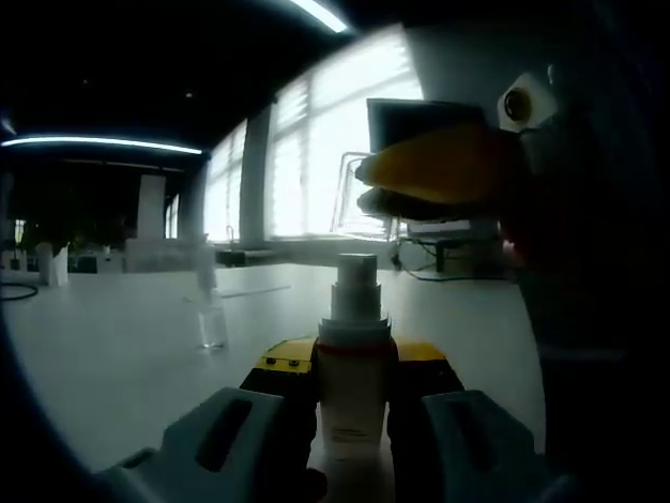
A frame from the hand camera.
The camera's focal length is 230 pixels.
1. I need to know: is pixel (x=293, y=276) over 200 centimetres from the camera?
no
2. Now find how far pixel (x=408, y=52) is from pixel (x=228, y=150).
about 302.1 centimetres
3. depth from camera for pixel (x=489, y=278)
about 57.7 centimetres
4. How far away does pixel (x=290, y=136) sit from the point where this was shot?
about 213.2 centimetres
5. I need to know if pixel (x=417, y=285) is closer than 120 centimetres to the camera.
yes
